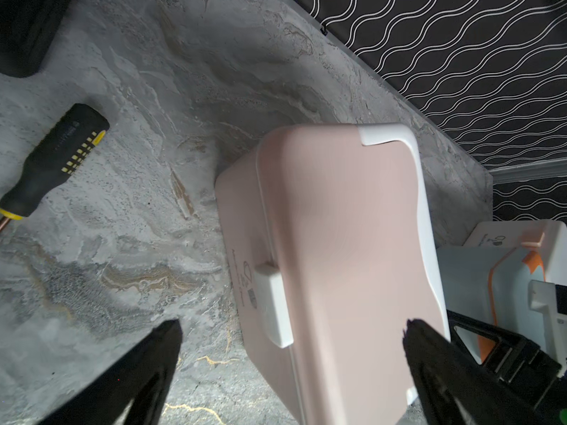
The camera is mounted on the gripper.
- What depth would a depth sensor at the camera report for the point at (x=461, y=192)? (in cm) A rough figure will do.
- 58 centimeters
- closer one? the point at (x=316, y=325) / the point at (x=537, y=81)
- The point at (x=316, y=325)
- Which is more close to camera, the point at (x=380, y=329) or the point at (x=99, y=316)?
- The point at (x=380, y=329)
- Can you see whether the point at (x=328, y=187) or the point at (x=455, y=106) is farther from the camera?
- The point at (x=455, y=106)
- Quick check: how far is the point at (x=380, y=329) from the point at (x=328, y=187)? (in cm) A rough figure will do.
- 11 centimeters
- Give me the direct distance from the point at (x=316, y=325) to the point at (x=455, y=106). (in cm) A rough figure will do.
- 57 centimeters
